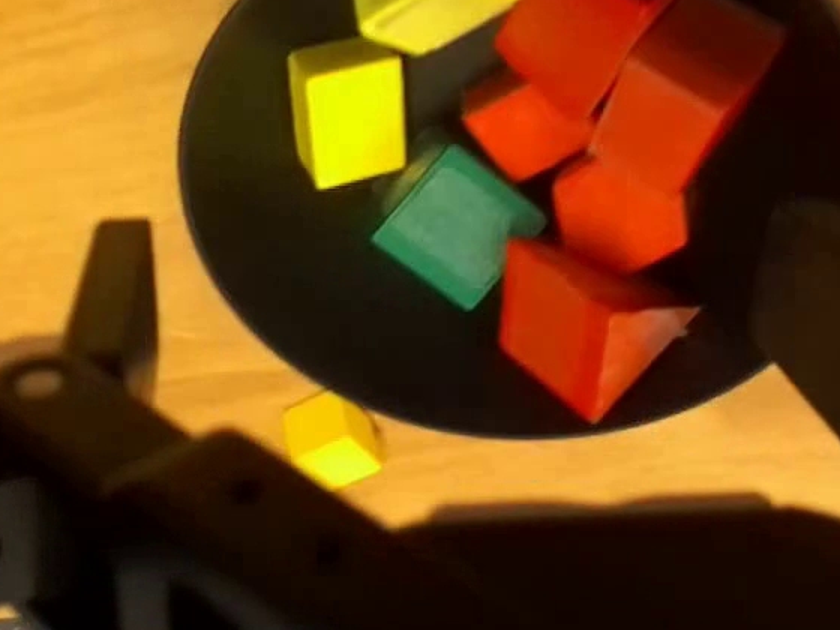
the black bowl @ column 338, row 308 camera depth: 31.7 centimetres.
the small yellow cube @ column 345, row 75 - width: 3.0 centimetres.
